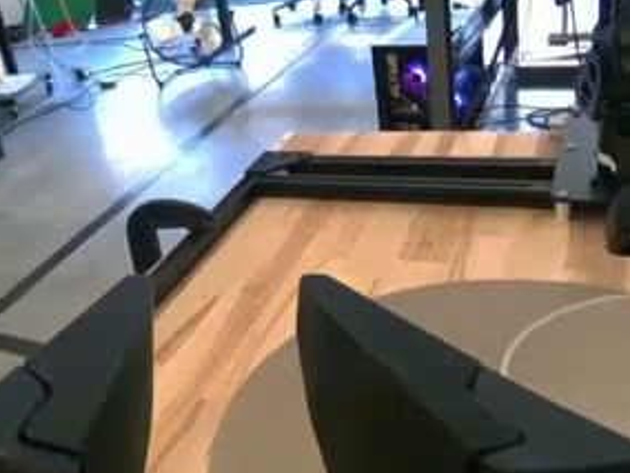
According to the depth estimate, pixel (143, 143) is 3.6 m from the camera.
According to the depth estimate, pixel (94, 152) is 3.6 m from the camera.
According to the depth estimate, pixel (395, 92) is 2.8 m from the camera.
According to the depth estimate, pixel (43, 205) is 3.0 m from the camera.
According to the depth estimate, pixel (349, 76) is 4.0 m from the camera.
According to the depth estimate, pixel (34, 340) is 2.1 m from the camera.
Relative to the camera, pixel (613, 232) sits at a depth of 0.4 m.
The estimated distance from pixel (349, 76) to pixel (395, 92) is 1.3 m.
